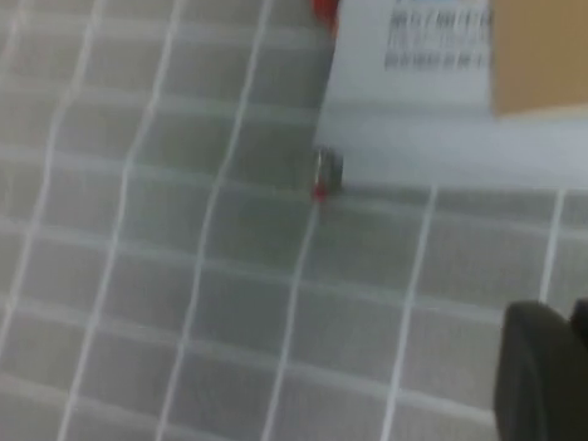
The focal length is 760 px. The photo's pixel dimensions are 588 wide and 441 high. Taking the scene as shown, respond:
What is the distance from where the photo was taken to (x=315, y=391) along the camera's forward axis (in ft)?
1.030

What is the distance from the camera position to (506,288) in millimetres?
299

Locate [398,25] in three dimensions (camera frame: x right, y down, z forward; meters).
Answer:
(0.039, -0.072, 0.282)

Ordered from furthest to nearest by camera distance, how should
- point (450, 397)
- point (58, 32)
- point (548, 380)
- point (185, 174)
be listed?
point (58, 32) → point (185, 174) → point (450, 397) → point (548, 380)

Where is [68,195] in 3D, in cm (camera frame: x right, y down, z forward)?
(-11.3, -1.3, 37.7)

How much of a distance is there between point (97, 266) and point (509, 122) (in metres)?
0.203

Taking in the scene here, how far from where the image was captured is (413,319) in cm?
30.8

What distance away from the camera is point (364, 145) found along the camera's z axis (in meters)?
0.305

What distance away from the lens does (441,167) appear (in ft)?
1.036

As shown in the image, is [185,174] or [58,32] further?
[58,32]

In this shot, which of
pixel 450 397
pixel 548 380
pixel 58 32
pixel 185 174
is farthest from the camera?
pixel 58 32

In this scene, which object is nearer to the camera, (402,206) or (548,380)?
(548,380)

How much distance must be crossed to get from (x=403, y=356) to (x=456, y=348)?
0.021 meters

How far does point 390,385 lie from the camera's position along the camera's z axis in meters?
0.305

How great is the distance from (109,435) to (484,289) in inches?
6.93

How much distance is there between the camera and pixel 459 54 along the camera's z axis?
0.271 m

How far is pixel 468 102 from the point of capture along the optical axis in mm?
266

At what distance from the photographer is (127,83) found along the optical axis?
0.382 m

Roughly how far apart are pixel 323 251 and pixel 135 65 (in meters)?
0.143

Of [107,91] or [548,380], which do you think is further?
[107,91]

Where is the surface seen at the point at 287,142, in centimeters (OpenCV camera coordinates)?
(-0.3, -3.6, 34.5)

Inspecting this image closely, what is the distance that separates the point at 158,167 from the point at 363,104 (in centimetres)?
12.4

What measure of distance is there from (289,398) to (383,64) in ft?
0.463
